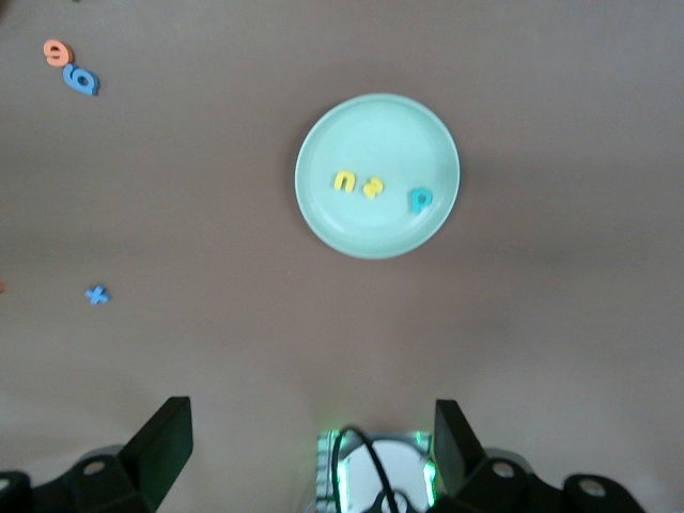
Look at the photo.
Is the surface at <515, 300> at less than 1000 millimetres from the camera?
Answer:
Yep.
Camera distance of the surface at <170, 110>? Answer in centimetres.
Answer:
Roughly 48.1 centimetres.
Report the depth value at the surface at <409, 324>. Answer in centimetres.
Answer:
61.7 centimetres, roughly.
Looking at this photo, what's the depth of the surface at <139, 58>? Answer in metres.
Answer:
That's 0.457 metres.
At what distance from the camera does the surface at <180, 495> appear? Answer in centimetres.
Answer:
That's 77.0 centimetres.
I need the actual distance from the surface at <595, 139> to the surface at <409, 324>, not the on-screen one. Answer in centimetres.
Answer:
They're about 34.3 centimetres apart.
